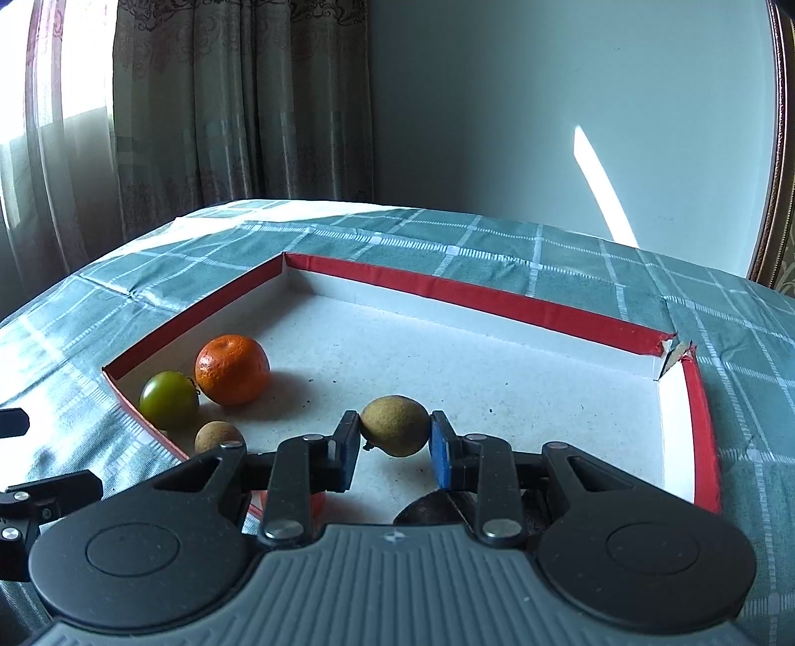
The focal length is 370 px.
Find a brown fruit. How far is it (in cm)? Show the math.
Pixel: (394, 425)
Edges: (391, 395), (400, 457)
Size in pixels = √((400 − 391)² + (457 − 395)²) = 63 px
True size ≈ 2.3 cm
Depth = focal length × true size / size in pixels = 370 × 2.3 / 63 = 13.5 cm
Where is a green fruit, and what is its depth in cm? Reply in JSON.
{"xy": [169, 399], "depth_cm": 16.8}
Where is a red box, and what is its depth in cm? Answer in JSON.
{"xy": [700, 422], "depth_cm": 14.0}
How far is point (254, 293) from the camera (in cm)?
28.6
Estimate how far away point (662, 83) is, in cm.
56.6
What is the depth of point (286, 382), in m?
0.22
